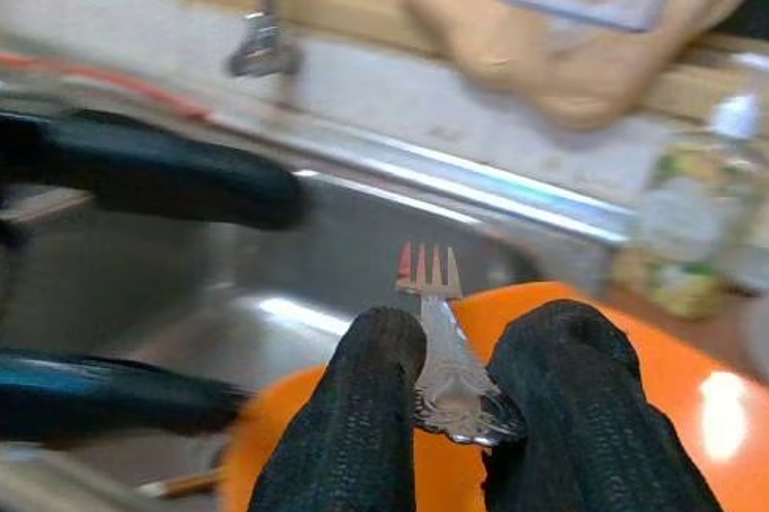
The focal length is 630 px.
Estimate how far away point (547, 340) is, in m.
0.09
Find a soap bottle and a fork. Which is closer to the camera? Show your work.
Soap bottle: pixel (711, 182), depth ≈ 42.1 cm
Fork: pixel (492, 421), depth ≈ 9.0 cm
Depths: 9.0 < 42.1
Closer to the camera: fork
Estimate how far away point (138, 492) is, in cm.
23.5
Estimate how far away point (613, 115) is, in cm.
54.3
